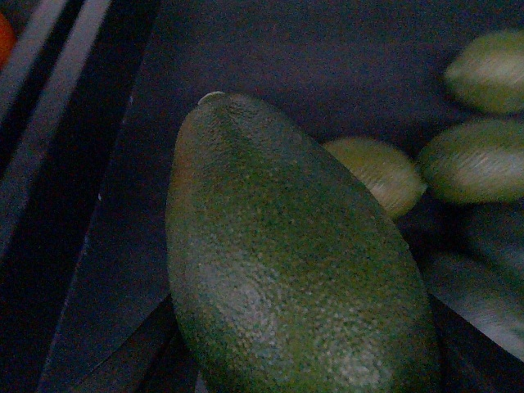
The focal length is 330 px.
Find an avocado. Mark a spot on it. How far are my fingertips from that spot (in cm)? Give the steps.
Where the fingertips would meet: pixel (287, 273), depth: about 10.0 cm
Avocado: pixel (299, 292), depth: about 5.7 cm
Forward = object depth - fingertip depth = 5.7 - 10.0 = -4.3 cm
Right of the fingertips: about -0.1 cm
Down from the fingertips: about -0.6 cm
Straight-line distance = sqrt(forward^2 + right^2 + down^2) = sqrt((-4.3)^2 + (-0.1)^2 + (-0.6)^2) = 4.3 cm
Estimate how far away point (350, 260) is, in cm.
6.0
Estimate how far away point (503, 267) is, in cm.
19.2
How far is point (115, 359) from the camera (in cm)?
6.2
